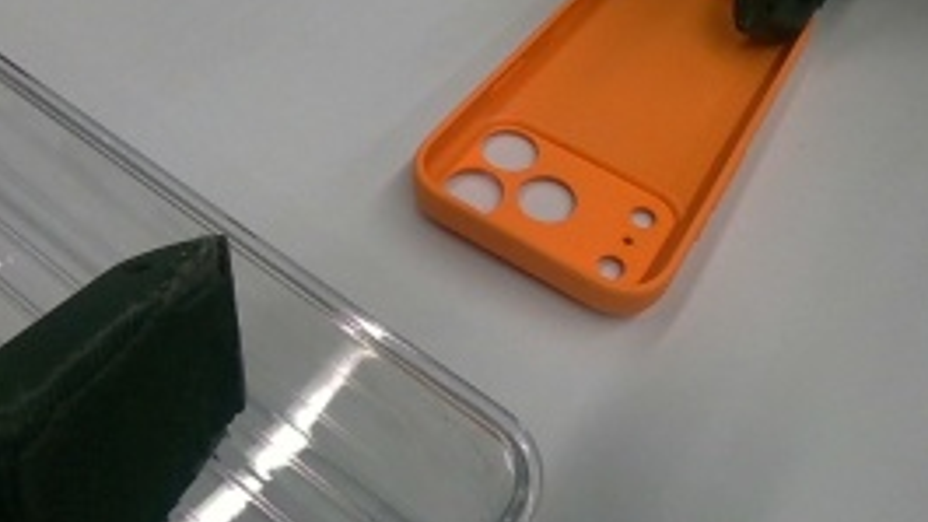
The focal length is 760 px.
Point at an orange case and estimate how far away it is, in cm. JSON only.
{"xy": [576, 166], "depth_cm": 22.3}
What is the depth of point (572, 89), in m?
0.24
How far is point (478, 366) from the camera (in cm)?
18.6
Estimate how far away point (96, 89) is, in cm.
22.4
